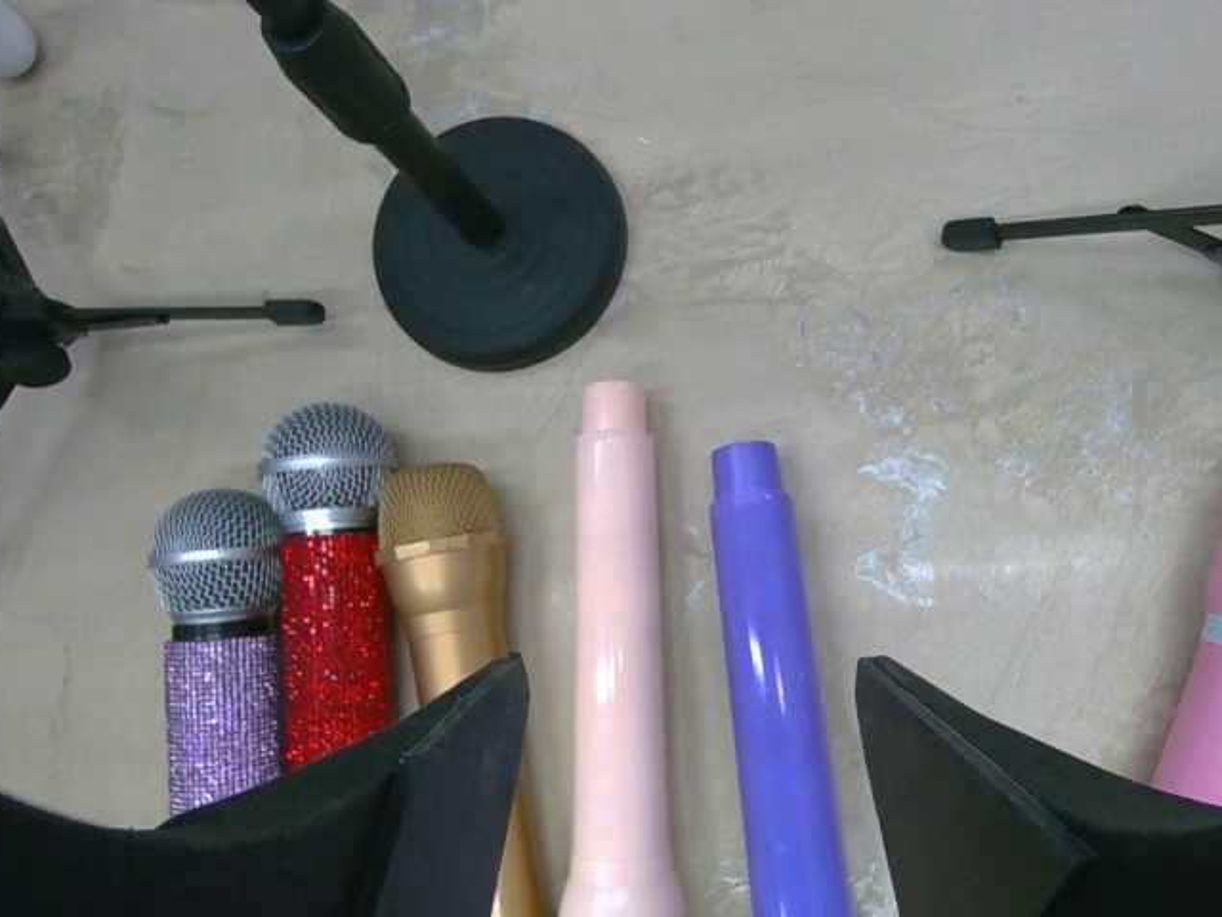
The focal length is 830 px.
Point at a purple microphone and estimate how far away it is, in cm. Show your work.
Location: (774, 650)
Endpoints: (730, 687), (815, 676)
Size in the image = √((815 − 730)² + (687 − 676)²) = 86 px
True size ≈ 3.0 cm
Distance = focal length × true size / size in the image = 830 × 3.0 / 86 = 29.0 cm
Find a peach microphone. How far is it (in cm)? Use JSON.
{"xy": [615, 629], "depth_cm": 30.0}
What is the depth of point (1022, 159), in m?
0.331
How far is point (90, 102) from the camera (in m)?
0.400
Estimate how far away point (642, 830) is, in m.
0.287
